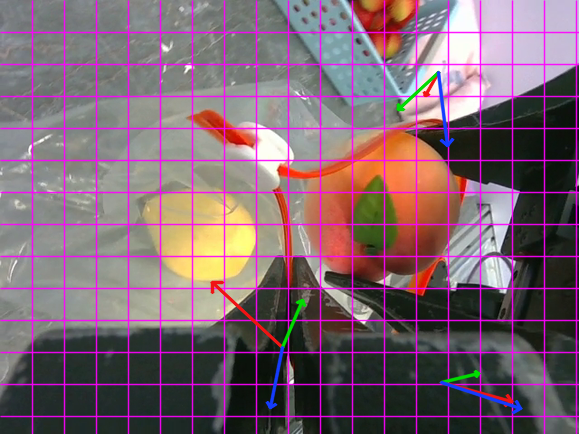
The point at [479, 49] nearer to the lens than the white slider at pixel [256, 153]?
nope
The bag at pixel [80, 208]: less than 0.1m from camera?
nope
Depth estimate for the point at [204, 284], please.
0.339m
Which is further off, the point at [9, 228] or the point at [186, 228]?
the point at [186, 228]
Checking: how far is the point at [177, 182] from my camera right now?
0.317m
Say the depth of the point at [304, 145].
0.398m
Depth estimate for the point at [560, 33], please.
0.538m
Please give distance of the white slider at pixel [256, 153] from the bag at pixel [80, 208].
0.217m
